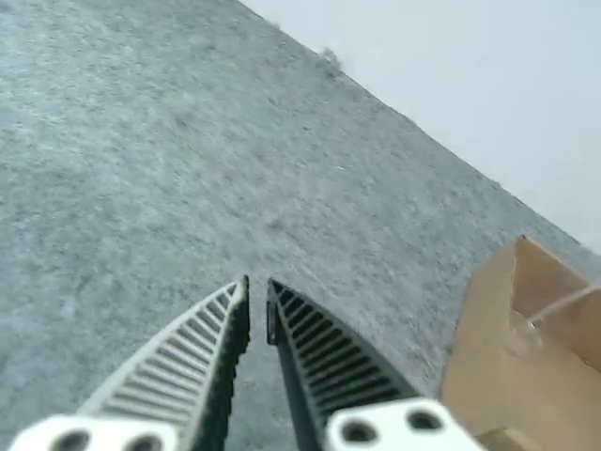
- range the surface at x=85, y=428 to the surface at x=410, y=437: 5.6 cm
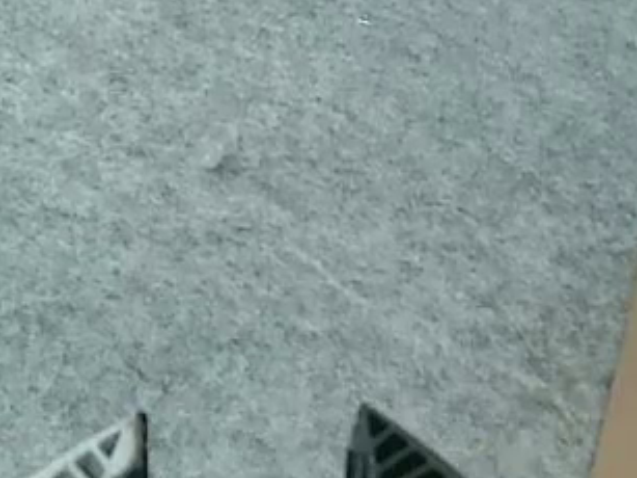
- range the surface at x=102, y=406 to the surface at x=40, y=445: 2.0 cm
